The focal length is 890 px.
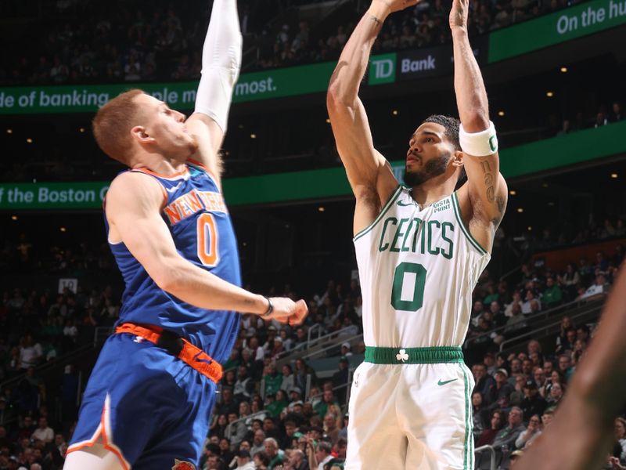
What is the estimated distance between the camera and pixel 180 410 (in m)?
3.30

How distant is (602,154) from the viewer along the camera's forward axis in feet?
62.3

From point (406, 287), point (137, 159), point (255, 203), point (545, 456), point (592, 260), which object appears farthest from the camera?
point (255, 203)

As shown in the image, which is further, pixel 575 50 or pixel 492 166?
pixel 575 50

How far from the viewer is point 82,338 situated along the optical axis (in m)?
21.9

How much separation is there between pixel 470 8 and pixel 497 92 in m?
2.49

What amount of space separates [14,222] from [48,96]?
5.87 metres

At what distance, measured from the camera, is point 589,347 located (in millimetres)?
1086

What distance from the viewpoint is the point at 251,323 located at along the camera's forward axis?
20219 mm

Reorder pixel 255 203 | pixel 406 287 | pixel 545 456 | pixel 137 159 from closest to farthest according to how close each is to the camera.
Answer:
pixel 545 456 < pixel 137 159 < pixel 406 287 < pixel 255 203

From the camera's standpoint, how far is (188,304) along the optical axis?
3.49 metres

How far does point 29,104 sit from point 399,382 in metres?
23.0

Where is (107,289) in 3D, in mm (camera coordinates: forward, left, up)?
(22672, 5226, -1384)

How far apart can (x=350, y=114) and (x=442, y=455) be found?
5.86 feet

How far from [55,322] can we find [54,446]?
7.12 metres

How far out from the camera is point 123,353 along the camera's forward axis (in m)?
3.35

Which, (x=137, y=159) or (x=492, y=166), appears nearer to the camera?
(x=137, y=159)

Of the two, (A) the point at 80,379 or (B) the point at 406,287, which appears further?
(A) the point at 80,379

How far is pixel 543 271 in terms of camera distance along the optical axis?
1784cm

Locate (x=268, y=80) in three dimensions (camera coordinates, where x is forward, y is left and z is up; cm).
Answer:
(2383, 120, 413)

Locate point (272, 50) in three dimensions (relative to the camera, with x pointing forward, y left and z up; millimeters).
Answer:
(25453, 1151, 5264)

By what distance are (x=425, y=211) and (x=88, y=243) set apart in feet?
84.9

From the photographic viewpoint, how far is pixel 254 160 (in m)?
25.5
